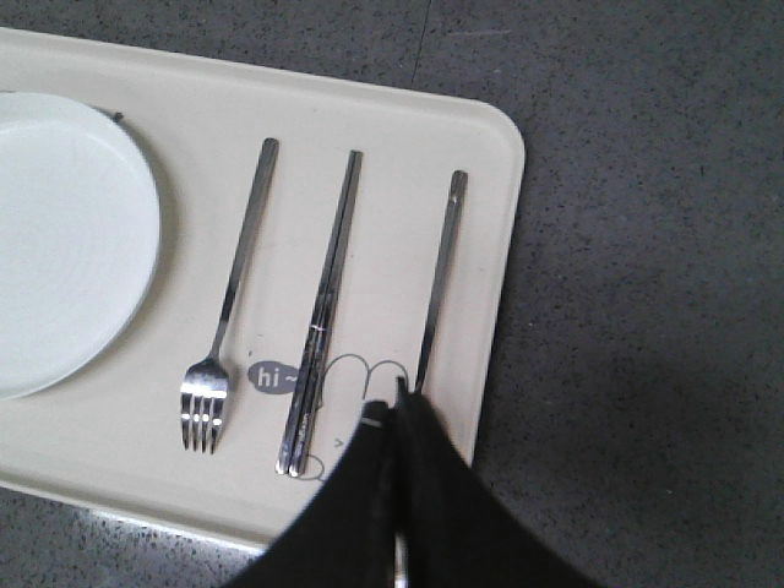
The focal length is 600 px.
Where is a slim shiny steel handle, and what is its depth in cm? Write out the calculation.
Pixel: (260, 190)
Edge pixels: (217, 357), (272, 139)
Apparent size = sqrt((272 - 217)**2 + (357 - 139)**2) = 225 px
Physical size ~ 13.5 cm
Depth = focal length * physical size / apparent size = 600 * 13.5 / 225 = 36.0 cm
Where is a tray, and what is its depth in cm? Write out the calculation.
Pixel: (91, 441)
Edge pixels: (192, 531), (266, 69)
Apparent size = sqrt((266 - 192)**2 + (531 - 69)**2) = 468 px
Physical size ~ 26.7 cm
Depth = focal length * physical size / apparent size = 600 * 26.7 / 468 = 34.2 cm
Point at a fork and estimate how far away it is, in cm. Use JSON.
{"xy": [205, 388], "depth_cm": 32.1}
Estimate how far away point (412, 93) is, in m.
0.357
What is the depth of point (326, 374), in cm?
33.5
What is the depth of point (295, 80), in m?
0.368
